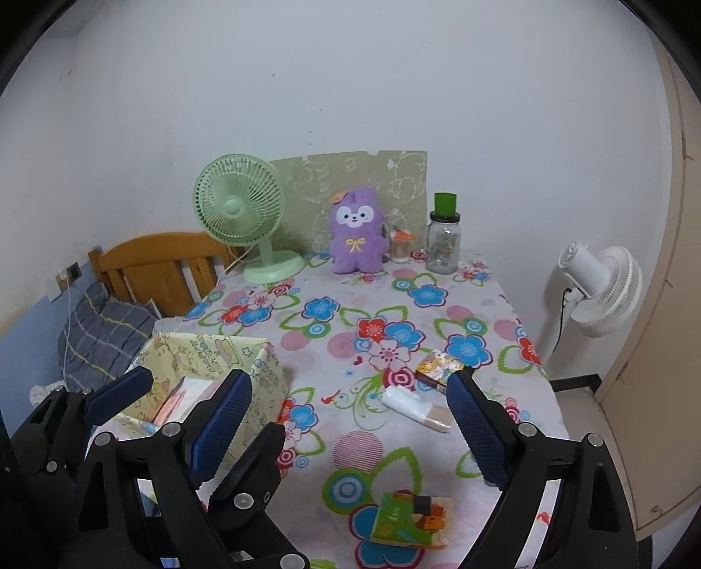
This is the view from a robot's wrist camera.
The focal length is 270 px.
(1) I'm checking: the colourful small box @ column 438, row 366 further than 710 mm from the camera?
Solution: No
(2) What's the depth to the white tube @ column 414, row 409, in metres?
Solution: 0.303 m
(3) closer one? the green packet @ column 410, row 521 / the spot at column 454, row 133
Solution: The green packet @ column 410, row 521
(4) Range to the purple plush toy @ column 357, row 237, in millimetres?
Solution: 626 mm
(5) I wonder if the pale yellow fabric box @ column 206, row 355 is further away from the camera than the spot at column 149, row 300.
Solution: No
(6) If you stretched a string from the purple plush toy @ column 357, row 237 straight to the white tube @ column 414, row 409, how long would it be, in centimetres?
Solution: 43.3 cm
